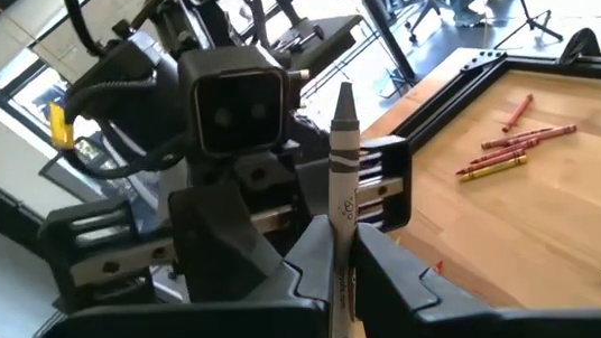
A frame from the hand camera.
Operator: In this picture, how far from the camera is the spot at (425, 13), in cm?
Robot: 300.0 cm
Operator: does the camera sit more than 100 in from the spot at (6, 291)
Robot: nope
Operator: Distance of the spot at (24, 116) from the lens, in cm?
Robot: 321.4 cm
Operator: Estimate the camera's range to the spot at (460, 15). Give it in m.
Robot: 2.723 m
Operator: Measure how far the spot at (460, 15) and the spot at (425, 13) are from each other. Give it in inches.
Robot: 13.7 in
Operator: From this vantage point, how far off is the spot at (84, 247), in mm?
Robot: 164 mm
